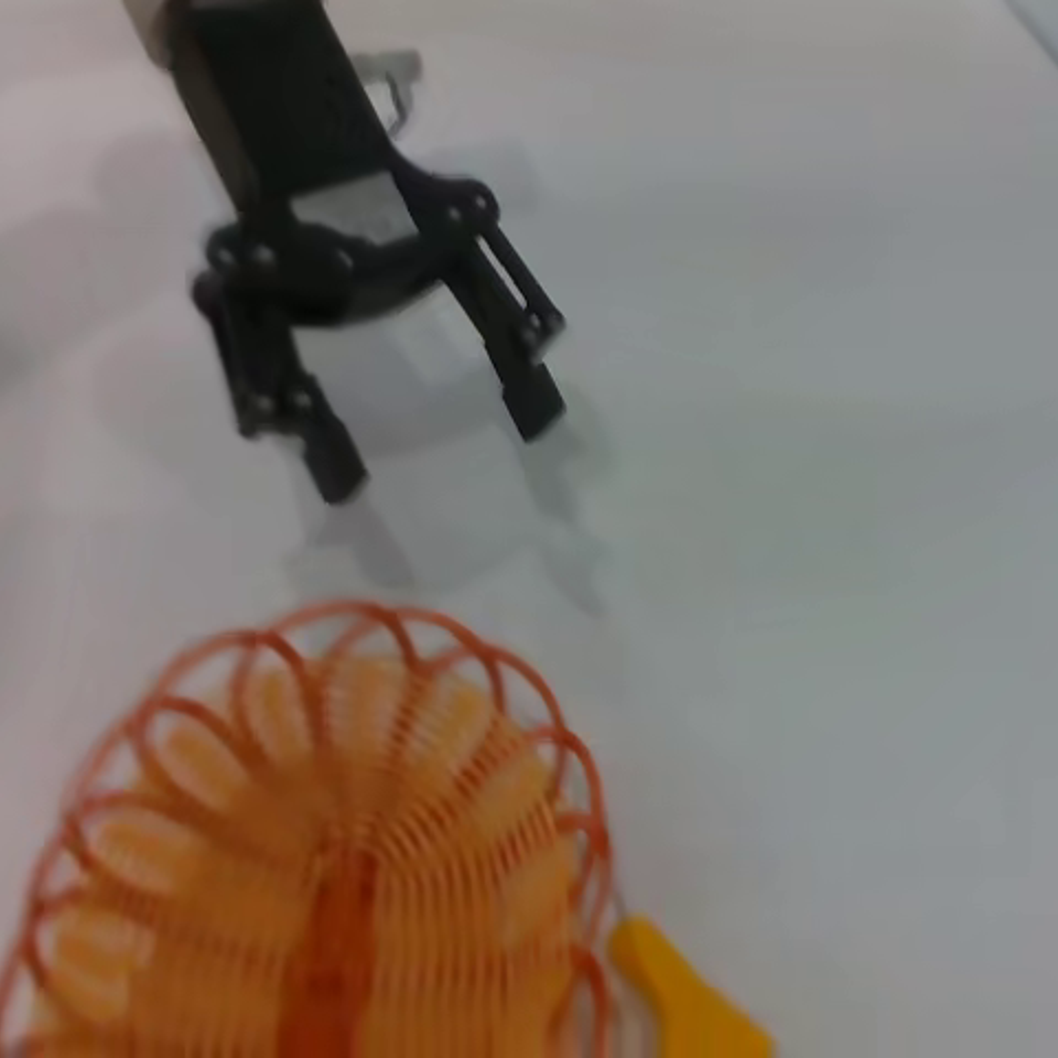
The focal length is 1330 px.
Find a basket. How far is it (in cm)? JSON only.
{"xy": [311, 847], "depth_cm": 34.9}
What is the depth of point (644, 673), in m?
0.41
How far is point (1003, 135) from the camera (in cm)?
66.9
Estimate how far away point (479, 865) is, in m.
0.35
